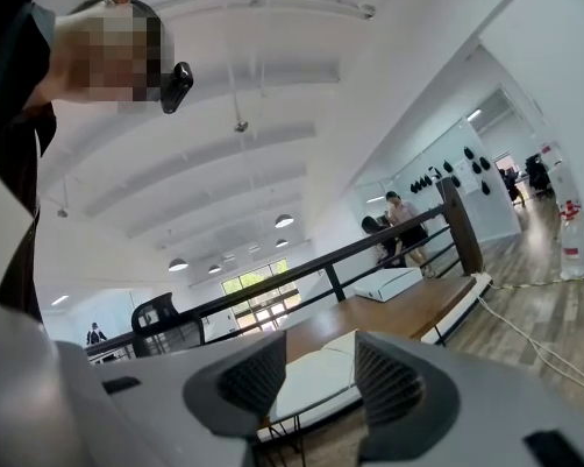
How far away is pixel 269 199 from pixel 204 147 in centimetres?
282.9

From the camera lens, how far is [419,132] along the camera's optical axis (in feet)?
9.408

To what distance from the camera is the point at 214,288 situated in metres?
6.655

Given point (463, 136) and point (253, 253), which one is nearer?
point (463, 136)

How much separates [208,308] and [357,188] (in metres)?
4.207

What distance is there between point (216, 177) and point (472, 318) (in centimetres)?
486.8

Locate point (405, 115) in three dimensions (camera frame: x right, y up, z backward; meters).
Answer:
(1.273, 1.425, -1.600)

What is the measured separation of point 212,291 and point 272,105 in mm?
6549

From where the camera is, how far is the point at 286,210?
654.1 centimetres

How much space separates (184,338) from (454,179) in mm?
4488

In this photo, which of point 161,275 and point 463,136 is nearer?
point 463,136

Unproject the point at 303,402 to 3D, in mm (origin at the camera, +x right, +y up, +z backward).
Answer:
(10, -345, -271)

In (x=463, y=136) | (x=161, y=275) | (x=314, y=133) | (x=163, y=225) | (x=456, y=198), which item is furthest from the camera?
(x=161, y=275)

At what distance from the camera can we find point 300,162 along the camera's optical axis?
4.679 meters

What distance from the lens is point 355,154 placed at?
270.4 centimetres

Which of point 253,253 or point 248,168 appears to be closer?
point 248,168

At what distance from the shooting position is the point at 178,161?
3.144 meters

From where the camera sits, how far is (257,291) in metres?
1.017

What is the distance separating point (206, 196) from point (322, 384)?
16.085 feet

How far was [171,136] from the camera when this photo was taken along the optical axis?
2549 millimetres

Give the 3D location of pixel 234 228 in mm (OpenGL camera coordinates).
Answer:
(-2049, 175, -6218)

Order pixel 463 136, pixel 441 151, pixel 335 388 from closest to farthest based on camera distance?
pixel 335 388 < pixel 463 136 < pixel 441 151

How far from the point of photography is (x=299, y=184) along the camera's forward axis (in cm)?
555.8
